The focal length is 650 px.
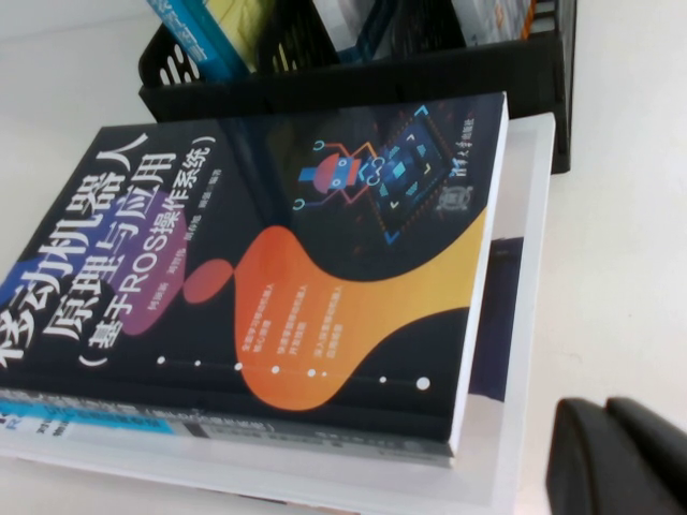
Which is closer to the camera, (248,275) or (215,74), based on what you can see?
(248,275)

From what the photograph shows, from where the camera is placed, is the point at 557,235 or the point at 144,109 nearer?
the point at 557,235

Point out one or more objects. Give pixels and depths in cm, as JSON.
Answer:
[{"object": "thin white book", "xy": [515, 323], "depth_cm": 27.8}]

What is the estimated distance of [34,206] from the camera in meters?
0.488

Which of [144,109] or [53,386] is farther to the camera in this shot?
[144,109]

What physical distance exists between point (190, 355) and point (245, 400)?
0.036 metres

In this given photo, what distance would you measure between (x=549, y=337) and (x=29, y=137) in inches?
17.79

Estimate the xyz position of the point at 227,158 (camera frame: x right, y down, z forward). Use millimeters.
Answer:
(-61, -61, 347)

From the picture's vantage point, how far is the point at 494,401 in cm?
25.8

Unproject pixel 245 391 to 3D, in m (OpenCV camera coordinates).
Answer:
(-0.037, 0.046, 0.254)

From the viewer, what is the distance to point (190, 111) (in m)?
0.411

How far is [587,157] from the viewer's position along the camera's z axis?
385 mm

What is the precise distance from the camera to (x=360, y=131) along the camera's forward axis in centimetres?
32.5

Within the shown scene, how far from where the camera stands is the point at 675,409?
0.283m

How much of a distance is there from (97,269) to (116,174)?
0.071 meters

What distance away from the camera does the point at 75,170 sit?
1.264ft

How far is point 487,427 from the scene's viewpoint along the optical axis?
0.828 ft

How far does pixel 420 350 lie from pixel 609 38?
12.47 inches
